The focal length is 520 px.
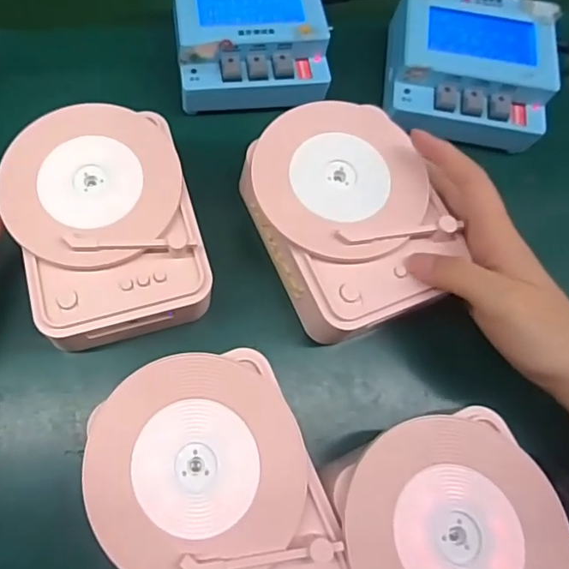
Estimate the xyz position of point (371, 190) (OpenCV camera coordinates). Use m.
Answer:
(0.048, -0.056, 0.308)

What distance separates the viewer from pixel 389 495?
0.259 metres

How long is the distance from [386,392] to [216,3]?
0.276 metres

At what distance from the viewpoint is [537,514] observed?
27.2cm

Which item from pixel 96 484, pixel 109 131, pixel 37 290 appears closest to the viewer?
pixel 96 484

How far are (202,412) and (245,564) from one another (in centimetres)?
6.5

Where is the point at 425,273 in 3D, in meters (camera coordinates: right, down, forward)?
(0.073, -0.007, 0.294)

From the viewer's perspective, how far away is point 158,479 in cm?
24.2

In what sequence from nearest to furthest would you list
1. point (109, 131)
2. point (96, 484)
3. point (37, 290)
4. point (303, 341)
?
point (96, 484), point (37, 290), point (109, 131), point (303, 341)

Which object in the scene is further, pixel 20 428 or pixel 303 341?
pixel 303 341

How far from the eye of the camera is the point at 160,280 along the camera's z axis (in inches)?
10.81

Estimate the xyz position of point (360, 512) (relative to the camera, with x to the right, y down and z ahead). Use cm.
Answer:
(3.1, 10.2, 25.5)

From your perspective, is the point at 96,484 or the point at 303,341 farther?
the point at 303,341

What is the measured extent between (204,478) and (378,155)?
20.2cm

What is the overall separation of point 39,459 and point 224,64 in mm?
267

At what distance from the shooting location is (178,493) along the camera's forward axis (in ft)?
0.794

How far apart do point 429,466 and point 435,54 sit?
0.255m

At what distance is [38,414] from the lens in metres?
0.280

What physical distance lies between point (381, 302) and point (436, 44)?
0.617ft

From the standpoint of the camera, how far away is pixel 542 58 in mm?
362

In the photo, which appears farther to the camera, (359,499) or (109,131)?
(109,131)

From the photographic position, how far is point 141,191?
282 millimetres

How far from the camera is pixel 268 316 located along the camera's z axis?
12.96 inches
